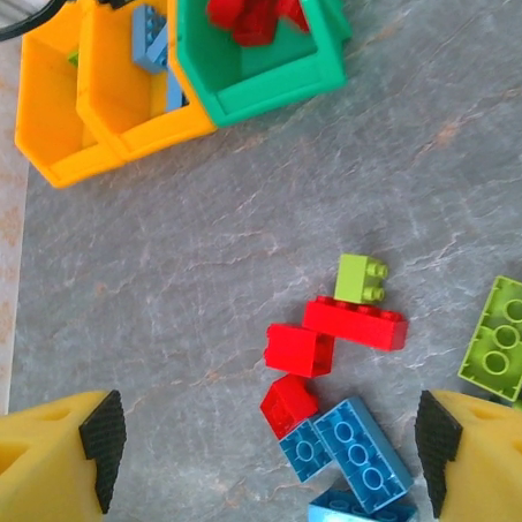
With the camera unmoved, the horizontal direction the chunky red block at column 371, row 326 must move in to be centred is left.
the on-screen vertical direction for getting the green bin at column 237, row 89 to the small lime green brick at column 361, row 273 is down
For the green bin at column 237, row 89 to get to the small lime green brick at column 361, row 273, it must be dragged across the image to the right.
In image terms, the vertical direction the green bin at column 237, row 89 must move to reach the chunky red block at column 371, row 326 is down.
